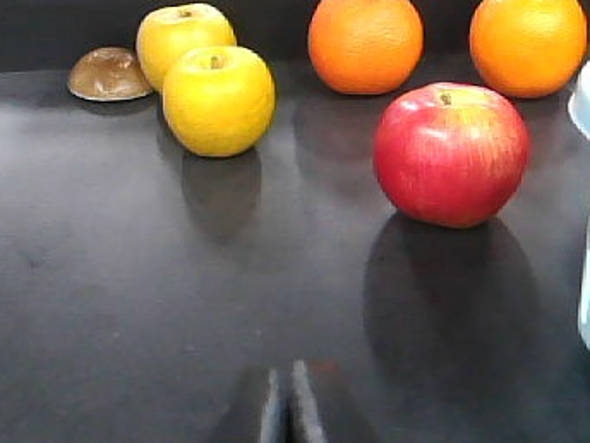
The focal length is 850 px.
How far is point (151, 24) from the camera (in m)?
0.669
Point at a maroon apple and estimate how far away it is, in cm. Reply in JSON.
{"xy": [450, 145], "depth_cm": 48.8}
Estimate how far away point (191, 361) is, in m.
0.447
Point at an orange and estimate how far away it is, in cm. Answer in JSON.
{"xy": [366, 24], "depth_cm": 65.6}
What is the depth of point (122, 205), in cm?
57.7
